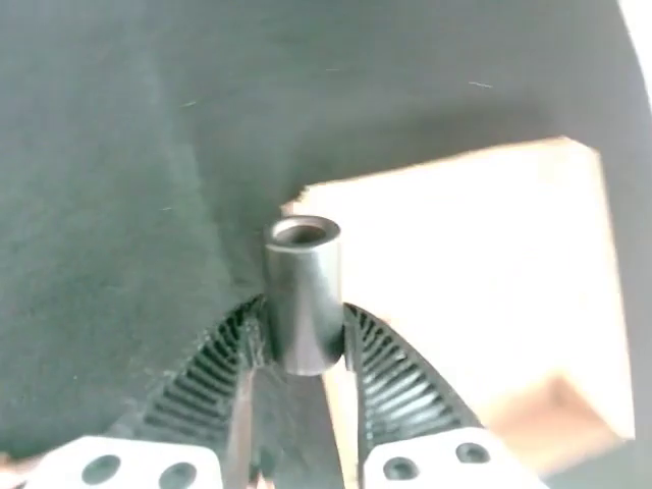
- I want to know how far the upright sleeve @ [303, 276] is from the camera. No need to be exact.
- 11 centimetres
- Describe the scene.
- Two black ridged gripper fingers with white bases hold a grey metal cylinder with an opening in its top. Behind it is a dark surface, with a brightly lit, pale box-like object on the right.
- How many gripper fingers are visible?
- Two fingers
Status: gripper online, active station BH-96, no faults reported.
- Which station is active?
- BH-96
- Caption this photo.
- A gripper holds a shiny metal cylinder above a dark surface beside a pale box.
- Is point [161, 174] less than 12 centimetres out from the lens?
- No
